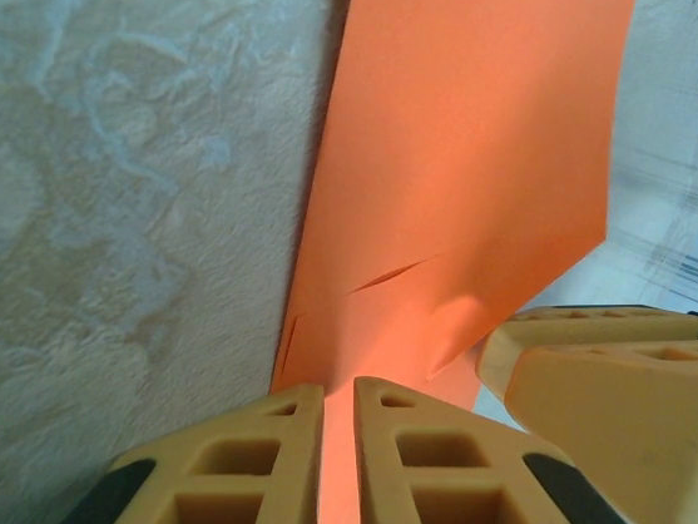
Q: The orange sheet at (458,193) — how much sideways and how much up or down to line up?
1. right by 3 cm and down by 3 cm 2. right by 3 cm and up by 3 cm 3. left by 3 cm and up by 3 cm 4. left by 3 cm and down by 3 cm
A: 2. right by 3 cm and up by 3 cm
Q: How far does the hand have to reach forward to get level with the orange sheet?
1. 2 cm 2. 9 cm 3. 5 cm
A: 1. 2 cm
